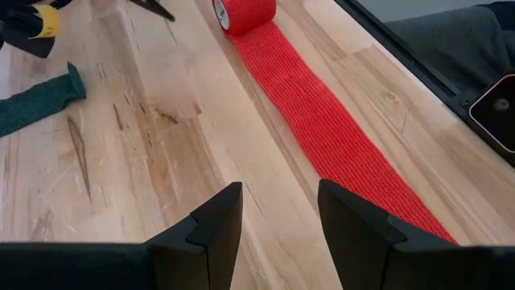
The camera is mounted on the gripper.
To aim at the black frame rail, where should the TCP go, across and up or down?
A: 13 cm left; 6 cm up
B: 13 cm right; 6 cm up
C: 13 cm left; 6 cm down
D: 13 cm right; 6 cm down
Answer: B
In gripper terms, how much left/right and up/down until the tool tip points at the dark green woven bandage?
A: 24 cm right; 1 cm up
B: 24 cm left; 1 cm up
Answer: B
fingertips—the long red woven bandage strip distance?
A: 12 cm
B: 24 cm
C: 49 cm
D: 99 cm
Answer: A
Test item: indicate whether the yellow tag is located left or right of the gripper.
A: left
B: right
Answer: A
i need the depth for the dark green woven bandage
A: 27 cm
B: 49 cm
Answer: A
